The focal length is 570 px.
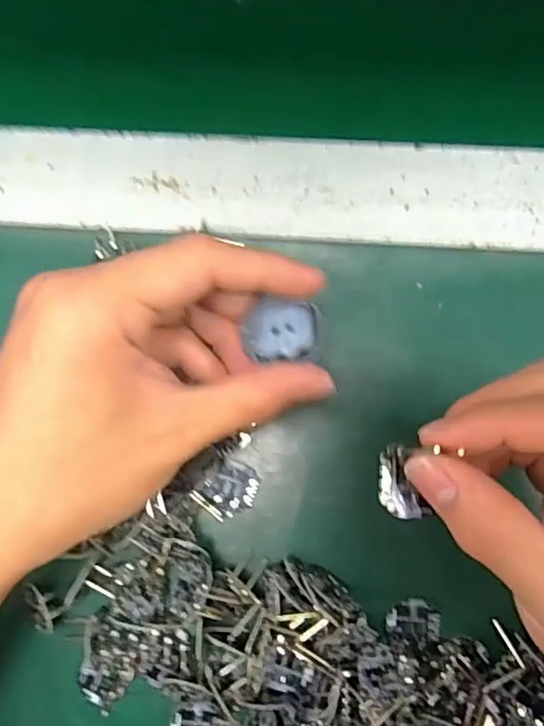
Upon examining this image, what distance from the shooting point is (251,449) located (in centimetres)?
27.0

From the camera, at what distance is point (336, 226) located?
0.912 ft

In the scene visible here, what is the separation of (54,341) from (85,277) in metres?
0.02

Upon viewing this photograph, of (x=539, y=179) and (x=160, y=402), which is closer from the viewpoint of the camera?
(x=160, y=402)

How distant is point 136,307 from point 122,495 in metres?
0.06

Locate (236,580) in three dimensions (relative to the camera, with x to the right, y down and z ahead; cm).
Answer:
(-1.5, 9.5, 25.2)

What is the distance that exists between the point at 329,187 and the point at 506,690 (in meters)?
0.24

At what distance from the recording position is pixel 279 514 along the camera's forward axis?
269mm

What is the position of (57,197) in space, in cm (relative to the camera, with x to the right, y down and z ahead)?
(-10.7, -8.3, 28.7)

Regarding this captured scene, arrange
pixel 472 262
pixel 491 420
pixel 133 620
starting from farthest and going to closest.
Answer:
pixel 472 262 > pixel 133 620 > pixel 491 420

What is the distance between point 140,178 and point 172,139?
0.086 ft

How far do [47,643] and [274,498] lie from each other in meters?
0.12

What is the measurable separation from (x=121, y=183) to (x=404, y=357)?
0.533ft

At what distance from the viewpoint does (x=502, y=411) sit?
16.7 centimetres

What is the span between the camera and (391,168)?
0.28m

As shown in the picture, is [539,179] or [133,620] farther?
[539,179]

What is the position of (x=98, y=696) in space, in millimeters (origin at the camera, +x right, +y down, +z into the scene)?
(-79, 151, 261)

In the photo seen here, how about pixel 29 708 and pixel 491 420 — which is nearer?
pixel 491 420

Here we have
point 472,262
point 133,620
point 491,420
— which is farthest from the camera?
point 472,262

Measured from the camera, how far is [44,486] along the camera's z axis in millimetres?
165

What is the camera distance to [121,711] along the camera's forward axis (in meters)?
0.26

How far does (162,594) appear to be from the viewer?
254 mm

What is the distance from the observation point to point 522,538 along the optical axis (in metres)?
0.16
